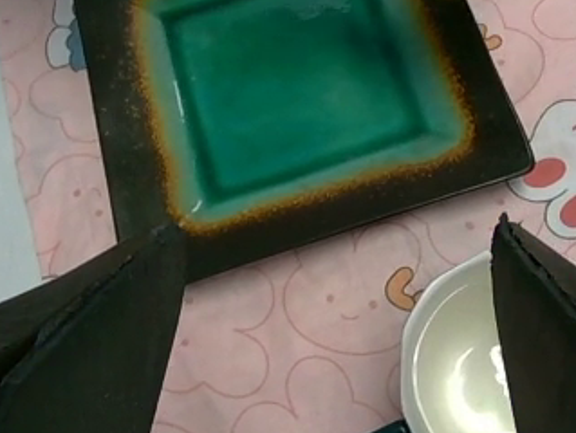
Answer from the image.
> How long would a straight line from pixel (x=127, y=368) to pixel (x=497, y=273) be? I need it in cm. Format: JSON
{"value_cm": 7.3}
> Pixel (x=127, y=368) closer than 5.1 centimeters to the lens? Format: JSON
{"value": false}
> Is pixel (x=549, y=293) nearer the camera than pixel (x=40, y=244), or is it the reverse? Format: JSON
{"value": "pixel (x=549, y=293)"}
> i need the depth for pixel (x=9, y=139)
I need it in cm. Format: JSON
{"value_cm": 41.8}
